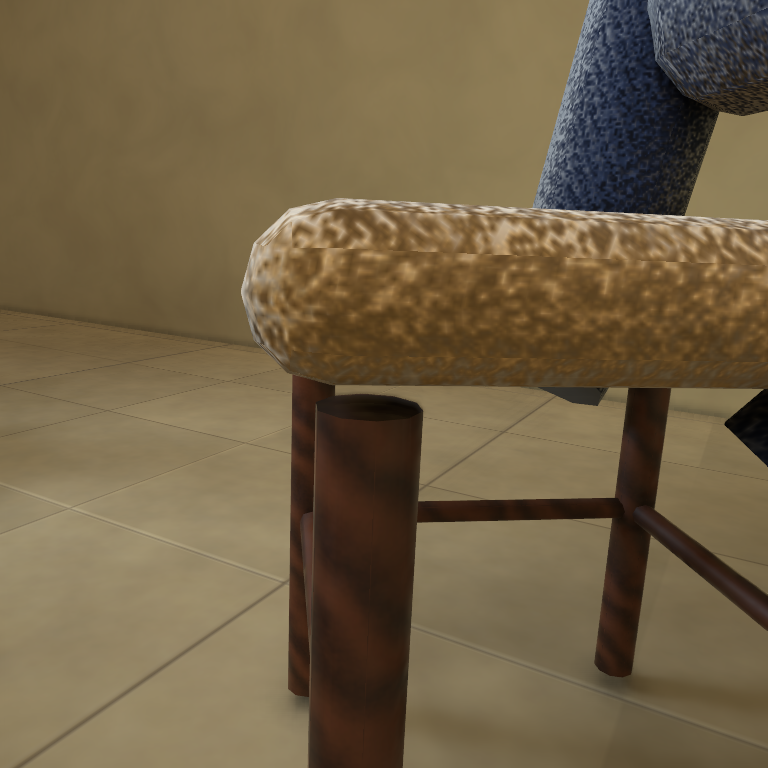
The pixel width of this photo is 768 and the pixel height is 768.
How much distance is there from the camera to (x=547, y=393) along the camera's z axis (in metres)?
2.303

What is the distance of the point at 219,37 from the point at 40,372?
4.953ft

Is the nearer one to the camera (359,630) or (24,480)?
(359,630)

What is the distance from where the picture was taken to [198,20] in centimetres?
277.7

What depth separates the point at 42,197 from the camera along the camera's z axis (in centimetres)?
342.5

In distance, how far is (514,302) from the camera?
0.764ft

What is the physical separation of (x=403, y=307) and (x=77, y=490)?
49.34 inches

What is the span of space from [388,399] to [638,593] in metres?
0.602

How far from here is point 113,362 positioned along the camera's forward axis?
8.172 feet

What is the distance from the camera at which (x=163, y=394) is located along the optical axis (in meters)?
2.062

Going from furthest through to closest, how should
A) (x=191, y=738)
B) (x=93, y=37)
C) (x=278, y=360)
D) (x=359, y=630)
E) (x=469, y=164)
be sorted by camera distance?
(x=93, y=37), (x=469, y=164), (x=191, y=738), (x=359, y=630), (x=278, y=360)

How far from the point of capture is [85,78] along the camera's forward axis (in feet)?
10.303

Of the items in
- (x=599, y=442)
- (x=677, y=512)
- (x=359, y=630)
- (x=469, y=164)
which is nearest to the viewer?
(x=359, y=630)

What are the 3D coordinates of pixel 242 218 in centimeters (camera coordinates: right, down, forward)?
(-58.8, -68.8, 284.0)

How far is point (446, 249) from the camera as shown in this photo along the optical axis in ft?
0.756

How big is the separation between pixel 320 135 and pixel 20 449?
163.1cm

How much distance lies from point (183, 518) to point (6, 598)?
32.3 cm

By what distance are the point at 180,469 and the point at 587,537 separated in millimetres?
829

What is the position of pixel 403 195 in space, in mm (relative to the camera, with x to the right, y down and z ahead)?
(71, -682, 2469)

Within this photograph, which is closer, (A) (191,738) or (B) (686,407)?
(A) (191,738)

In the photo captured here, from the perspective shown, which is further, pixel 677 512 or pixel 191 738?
pixel 677 512

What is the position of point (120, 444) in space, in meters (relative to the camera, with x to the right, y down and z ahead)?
(-0.612, 0.140, 1.586)

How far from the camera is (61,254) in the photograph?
3.429 m
